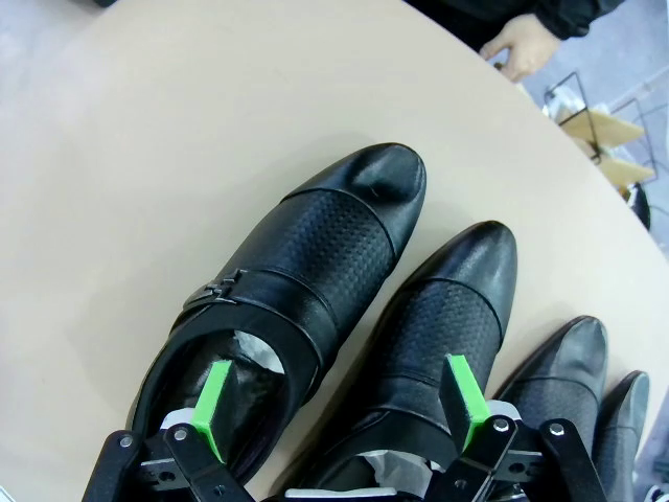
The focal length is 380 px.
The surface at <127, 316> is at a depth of 0.235 m.
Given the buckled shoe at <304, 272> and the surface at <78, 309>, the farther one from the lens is the surface at <78, 309>.
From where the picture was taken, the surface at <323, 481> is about 0.162 m away.
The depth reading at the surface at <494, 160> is 0.299 m.
